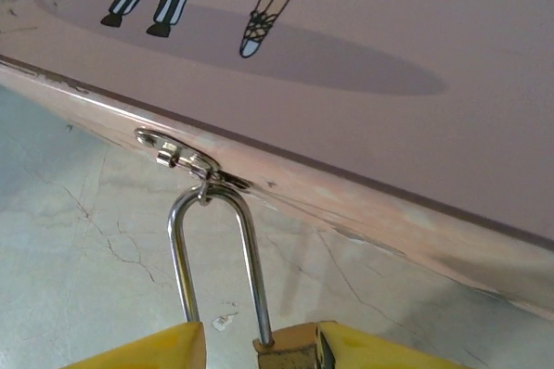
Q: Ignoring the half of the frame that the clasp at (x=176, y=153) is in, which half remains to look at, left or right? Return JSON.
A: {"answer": "right"}
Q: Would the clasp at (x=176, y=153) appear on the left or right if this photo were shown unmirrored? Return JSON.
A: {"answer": "left"}
